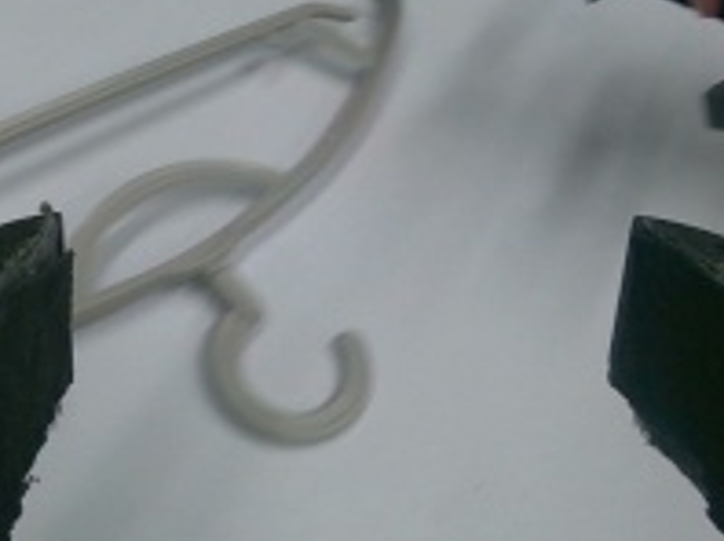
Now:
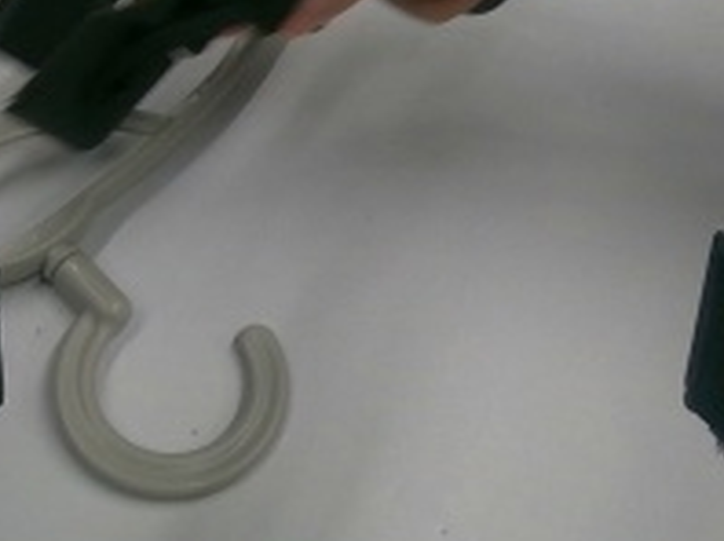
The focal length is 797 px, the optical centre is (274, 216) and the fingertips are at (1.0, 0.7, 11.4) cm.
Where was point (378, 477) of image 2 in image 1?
[434, 444]
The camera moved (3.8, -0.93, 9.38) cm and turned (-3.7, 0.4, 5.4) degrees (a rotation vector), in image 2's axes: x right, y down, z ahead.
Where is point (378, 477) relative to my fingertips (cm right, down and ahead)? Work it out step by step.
In image 1: (434, 444)
Lens distortion: small
Corrected for the turn = (434, 444) rotated by (3.7, -0.4, -5.4) degrees = (444, 374)
Shift in y = 374 - 477 = -103 px
Pixels from centre = 374 - 216 = 158 px
Depth = (focal length * move down - pixels from centre * move ahead) / shift = (797 * (-0.93) - 158 * 9.38) / (-103) = (-741.21 - 1482.04) / (-103) = -2223.25 / (-103) = 21.6 cm
Right of the camera = (x - centre x) * depth / focal length = (378 - 274) * 21.6 / 797 = 2.8 cm
Down from the camera = (y - centre y) * depth / focal length = (477 - 216) * 21.6 / 797 = 7.1 cm
From the fingertips = (right, down, depth) - fingertips = (2.8, 7.1, 21.6) - (1.0, 0.7, 11.4) = (1.8, 6.4, 10.2) cm
Between the fingers? no
